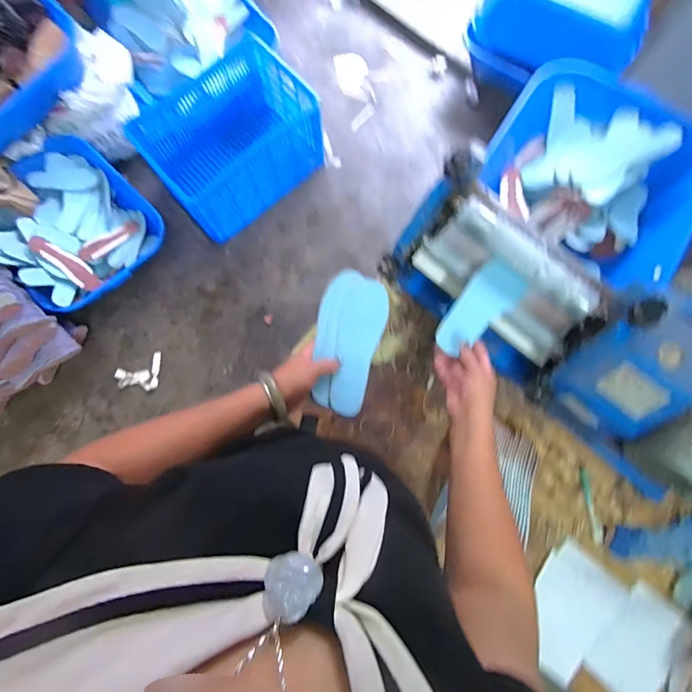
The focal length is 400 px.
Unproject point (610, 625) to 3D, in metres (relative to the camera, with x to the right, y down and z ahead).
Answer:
(0.463, 0.489, 0.701)

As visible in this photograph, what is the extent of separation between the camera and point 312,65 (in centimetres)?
179.2

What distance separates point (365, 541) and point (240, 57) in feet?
5.818

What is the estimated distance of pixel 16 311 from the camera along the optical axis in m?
1.234

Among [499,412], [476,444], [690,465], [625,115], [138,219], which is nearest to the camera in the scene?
[476,444]

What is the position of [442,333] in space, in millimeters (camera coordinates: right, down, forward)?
(157, -20, 649)

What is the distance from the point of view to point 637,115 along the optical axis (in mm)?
1036

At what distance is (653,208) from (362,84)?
1.280 metres

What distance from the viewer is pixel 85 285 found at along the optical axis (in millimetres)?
1437

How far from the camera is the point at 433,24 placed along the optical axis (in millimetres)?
1777

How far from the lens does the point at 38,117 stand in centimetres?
139.9

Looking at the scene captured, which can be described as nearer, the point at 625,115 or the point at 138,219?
the point at 625,115

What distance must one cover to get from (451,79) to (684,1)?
0.840 meters

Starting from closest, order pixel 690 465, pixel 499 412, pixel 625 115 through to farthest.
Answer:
1. pixel 690 465
2. pixel 499 412
3. pixel 625 115

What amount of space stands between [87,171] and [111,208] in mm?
145

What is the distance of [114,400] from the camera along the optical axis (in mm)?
1463

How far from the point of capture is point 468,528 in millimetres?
458

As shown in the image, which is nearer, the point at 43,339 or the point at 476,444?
the point at 476,444

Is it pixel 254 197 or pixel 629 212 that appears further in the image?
pixel 254 197

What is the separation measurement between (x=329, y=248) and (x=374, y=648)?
4.902 ft

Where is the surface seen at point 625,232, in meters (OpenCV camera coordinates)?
(0.780, -0.318, 1.117)

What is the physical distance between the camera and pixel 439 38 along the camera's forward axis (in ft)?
5.747

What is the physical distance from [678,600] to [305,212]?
155.1cm
